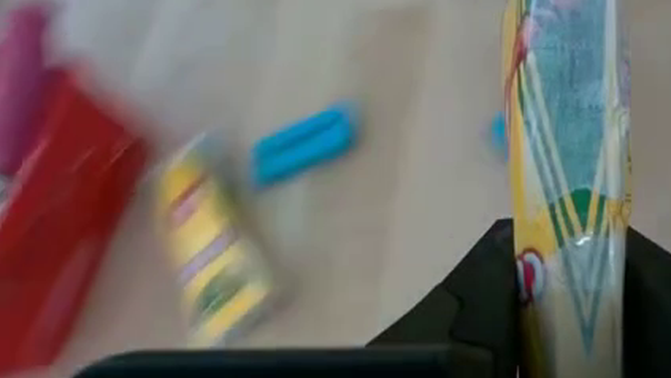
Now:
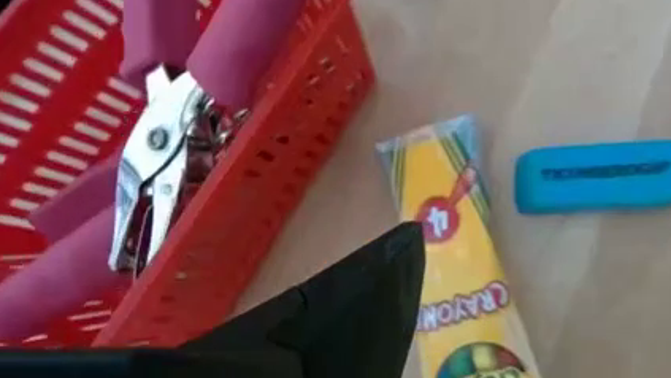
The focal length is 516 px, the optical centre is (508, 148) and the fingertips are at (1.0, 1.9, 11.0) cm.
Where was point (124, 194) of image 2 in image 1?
out of view
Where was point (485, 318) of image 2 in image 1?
[226, 252]
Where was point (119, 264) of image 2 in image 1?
out of view
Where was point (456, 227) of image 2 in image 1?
[200, 203]
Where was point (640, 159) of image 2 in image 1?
[322, 122]
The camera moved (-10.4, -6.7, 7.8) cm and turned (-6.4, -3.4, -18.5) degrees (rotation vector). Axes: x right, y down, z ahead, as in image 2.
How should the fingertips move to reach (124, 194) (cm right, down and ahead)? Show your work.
Same point in image 1: out of view, so can't triangulate
Depth ≈ 14.5 cm
Right of the camera ≈ -11.0 cm
Down from the camera ≈ 1.3 cm
Offset = (right, down, depth) - fingertips = (-11.0, 1.3, 14.5) - (1.0, 1.9, 11.0) = (-12.0, -0.6, 3.5) cm
Between the fingers? no
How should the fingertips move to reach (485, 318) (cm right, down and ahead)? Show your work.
Same point in image 1: (226, 252)
Lens distortion: small
Corrected for the turn = (226, 252) rotated by (6.4, 3.4, 18.5) degrees = (257, 106)
Parallax in x = 257 - 485 = -228 px
Pixels from centre = 257 - 508 = -251 px
Depth = (focal length × move right - pixels from centre × move ahead) / parallax = (516 × (-10.4) - (-251) × 7.8) / (-228) = (-5366.4 - (-1957.8)) / (-228) = -3408.6 / (-228) = 14.9 cm
Right of the camera = (x - centre x) × depth / focal length = (485 - 508) × 14.9 / 516 = -0.7 cm
Down from the camera = (y - centre y) × depth / focal length = (318 - 148) × 14.9 / 516 = 4.9 cm
Offset = (right, down, depth) - fingertips = (-0.7, 4.9, 14.9) - (1.0, 1.9, 11.0) = (-1.7, 3.0, 3.9) cm
Between the fingers? no
